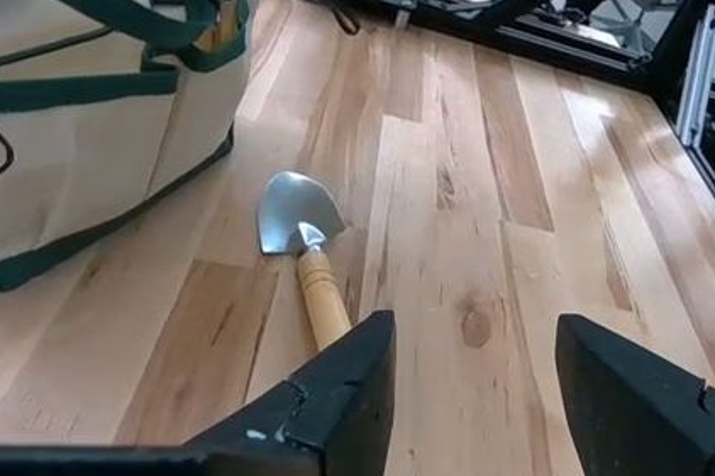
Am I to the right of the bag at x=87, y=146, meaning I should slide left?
Yep.

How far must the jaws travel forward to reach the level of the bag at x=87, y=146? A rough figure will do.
Roughly 12 cm.

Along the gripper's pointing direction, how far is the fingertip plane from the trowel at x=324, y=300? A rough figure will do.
Roughly 15 cm.

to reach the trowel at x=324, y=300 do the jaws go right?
Nope.

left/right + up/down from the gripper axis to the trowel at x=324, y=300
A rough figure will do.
Left by 6 cm, down by 6 cm.

